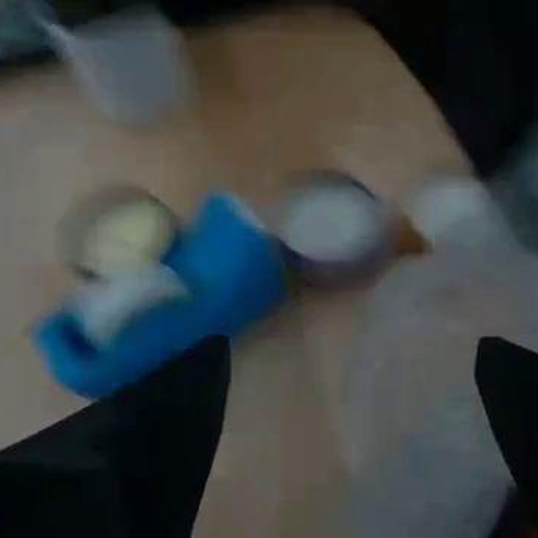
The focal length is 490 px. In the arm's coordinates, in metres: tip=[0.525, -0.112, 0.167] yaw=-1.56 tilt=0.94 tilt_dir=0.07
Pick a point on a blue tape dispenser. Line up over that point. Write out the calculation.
Blue tape dispenser: at (162, 305)
Spot straight below the gripper: (357, 484)
Offset right in the picture ≈ -0.090 m
Offset up in the picture ≈ 0.073 m
Picture right, in the arm's axes = (cos(yaw), sin(yaw)) = (cos(-1.56), sin(-1.56)) = (0.011, -1.000)
Picture up, in the arm's axes = (-sin(yaw), cos(yaw)) = (1.000, 0.011)
Move = offset right × picture right + offset up × picture up = -0.090 × (0.011, -1.000) + 0.073 × (1.000, 0.011) = (0.072, 0.091) m
Target = tip + move = (0.525, -0.112) + (0.072, 0.091) = (0.597, -0.021) m
Distance to move = √(0.072² + 0.091²) = 0.116 m
Lined up before the move (within 0.02 m)? 0.116 ≥ 0.02, so no
